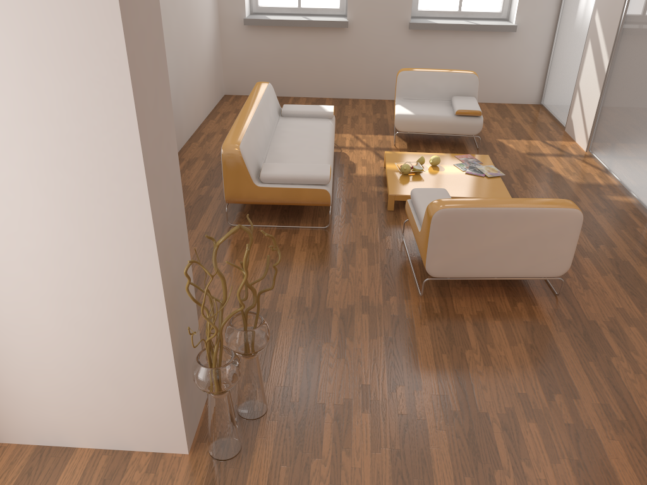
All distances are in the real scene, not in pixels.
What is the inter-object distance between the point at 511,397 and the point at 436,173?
2557mm

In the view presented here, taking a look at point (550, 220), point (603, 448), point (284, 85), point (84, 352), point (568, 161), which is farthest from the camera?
point (284, 85)

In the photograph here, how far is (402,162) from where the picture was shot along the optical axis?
16.7 feet

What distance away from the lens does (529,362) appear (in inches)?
121

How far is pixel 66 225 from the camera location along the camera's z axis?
196cm

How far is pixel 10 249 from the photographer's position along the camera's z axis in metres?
2.02

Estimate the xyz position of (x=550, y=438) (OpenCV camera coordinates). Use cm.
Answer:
(106, 92, 262)

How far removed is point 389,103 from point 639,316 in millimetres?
4735

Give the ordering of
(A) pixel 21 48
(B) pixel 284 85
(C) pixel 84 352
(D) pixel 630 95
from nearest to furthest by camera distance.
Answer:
1. (A) pixel 21 48
2. (C) pixel 84 352
3. (D) pixel 630 95
4. (B) pixel 284 85

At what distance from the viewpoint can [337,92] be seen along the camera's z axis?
25.0ft

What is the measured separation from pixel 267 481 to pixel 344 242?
2.11 m

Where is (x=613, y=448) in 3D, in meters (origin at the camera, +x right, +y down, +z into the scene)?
(1.33, 0.95, 2.57)

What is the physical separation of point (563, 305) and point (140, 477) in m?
2.64

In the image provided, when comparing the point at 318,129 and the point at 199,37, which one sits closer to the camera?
the point at 318,129

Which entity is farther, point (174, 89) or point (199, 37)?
point (199, 37)

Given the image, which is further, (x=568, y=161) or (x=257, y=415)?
(x=568, y=161)

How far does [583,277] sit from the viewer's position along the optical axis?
3.82 m

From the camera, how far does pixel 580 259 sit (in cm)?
404

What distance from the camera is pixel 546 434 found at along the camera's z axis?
8.65ft

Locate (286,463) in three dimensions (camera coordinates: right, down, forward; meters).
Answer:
(-0.16, 0.98, 2.48)

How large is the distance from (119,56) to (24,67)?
30 cm

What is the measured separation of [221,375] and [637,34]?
192 inches

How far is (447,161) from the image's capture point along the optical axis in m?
5.25
